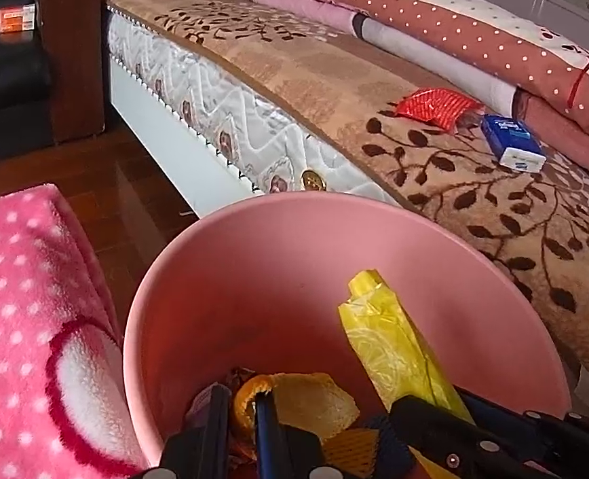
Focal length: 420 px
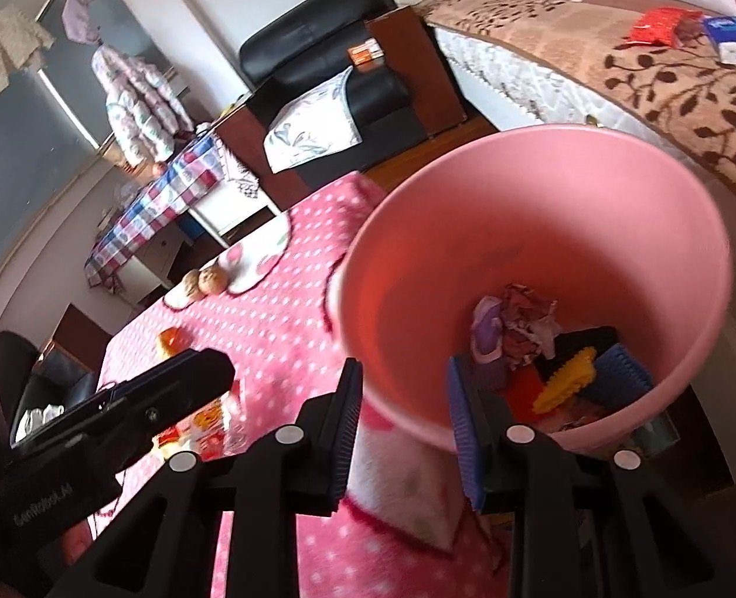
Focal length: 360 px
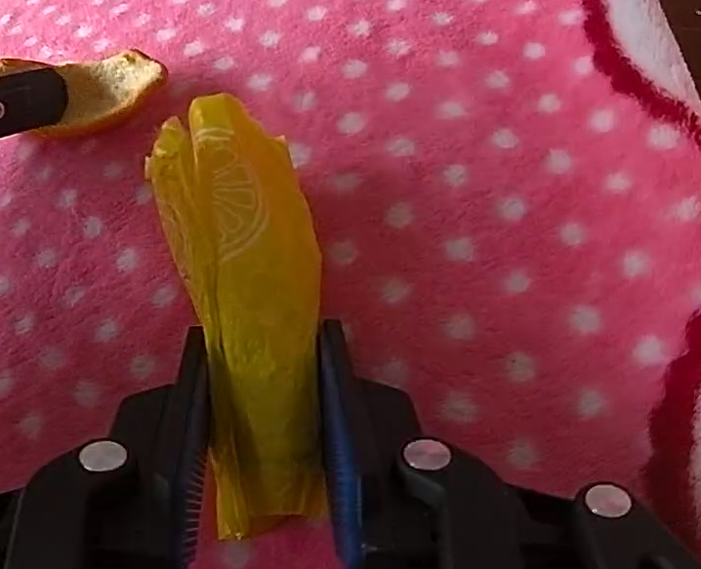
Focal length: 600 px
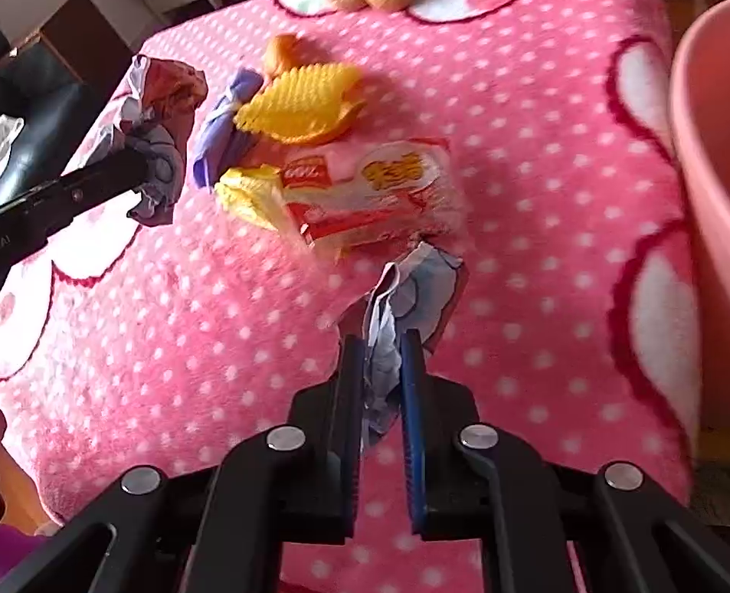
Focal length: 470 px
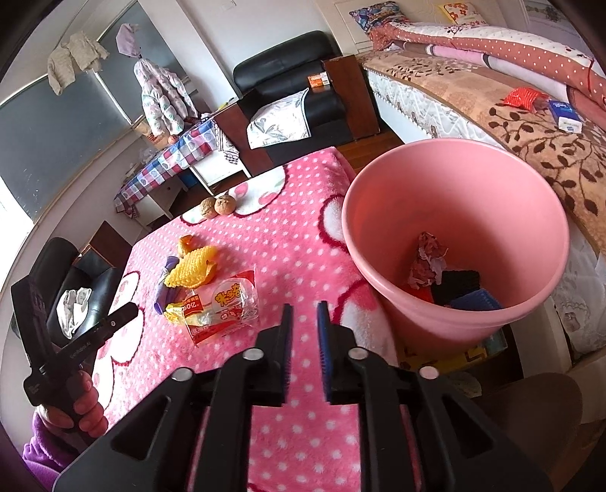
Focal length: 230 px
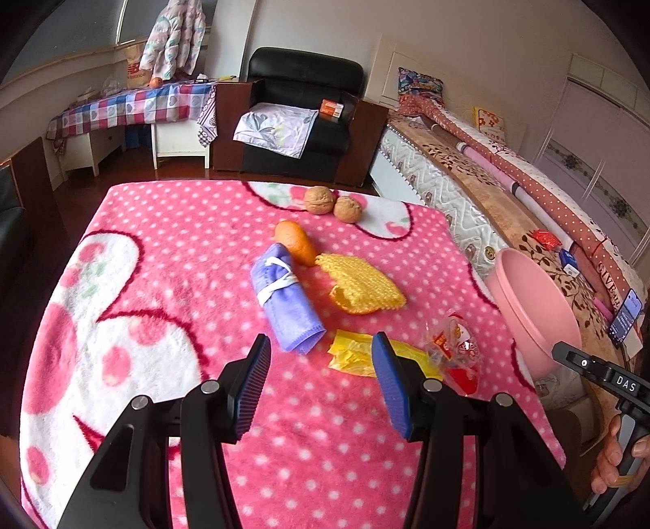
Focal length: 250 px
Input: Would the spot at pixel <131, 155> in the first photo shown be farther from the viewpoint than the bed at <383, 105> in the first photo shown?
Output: Yep
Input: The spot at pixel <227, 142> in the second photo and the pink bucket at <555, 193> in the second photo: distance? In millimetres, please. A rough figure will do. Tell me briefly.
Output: I'd say 1390 millimeters.
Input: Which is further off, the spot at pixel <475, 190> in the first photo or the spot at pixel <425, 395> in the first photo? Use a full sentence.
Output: The spot at pixel <475, 190> in the first photo lies farther out.
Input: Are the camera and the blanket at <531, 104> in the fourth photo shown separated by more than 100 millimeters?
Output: Yep
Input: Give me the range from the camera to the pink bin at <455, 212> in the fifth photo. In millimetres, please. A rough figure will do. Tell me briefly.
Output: I'd say 277 millimeters.
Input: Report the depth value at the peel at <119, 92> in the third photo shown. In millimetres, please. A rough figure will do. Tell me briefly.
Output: I'd estimate 173 millimeters.
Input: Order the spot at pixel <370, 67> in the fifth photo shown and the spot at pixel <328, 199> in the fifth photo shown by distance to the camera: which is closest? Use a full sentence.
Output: It looks like the spot at pixel <328, 199> in the fifth photo shown is nearer.
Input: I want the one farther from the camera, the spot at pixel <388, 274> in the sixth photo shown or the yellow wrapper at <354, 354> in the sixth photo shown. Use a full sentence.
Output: My answer is the spot at pixel <388, 274> in the sixth photo shown.
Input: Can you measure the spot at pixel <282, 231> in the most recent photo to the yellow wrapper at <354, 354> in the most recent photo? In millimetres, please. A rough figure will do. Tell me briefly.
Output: Close to 139 millimeters.
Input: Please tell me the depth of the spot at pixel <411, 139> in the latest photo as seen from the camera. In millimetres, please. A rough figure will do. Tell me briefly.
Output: It's about 993 millimeters away.
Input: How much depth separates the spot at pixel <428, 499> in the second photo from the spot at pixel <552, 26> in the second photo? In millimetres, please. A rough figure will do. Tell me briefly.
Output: Just about 216 millimeters.
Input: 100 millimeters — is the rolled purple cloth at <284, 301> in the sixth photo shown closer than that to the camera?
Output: Nope
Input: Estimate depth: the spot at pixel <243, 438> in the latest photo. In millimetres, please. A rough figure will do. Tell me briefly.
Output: Its depth is about 124 millimeters.
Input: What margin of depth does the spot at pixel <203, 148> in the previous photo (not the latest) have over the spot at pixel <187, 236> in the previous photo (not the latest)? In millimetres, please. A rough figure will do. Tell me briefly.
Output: Depth difference is 992 millimeters.
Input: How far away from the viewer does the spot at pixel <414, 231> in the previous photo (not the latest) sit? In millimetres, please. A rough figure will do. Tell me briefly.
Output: Roughly 318 millimeters.
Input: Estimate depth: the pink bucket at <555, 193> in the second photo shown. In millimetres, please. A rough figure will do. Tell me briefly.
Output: Maybe 243 millimeters.
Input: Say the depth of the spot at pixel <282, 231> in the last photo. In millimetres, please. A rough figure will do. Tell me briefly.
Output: Around 246 millimeters.
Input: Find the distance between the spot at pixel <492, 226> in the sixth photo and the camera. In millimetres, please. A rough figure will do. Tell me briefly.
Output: That's 595 millimeters.
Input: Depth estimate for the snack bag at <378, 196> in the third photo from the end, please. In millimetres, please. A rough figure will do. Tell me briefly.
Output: It's roughly 198 millimeters from the lens.
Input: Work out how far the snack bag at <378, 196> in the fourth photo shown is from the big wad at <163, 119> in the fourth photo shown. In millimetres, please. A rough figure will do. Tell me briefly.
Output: It's about 110 millimeters.
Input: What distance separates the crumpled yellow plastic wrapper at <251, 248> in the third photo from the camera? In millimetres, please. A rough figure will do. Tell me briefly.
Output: About 117 millimeters from the camera.
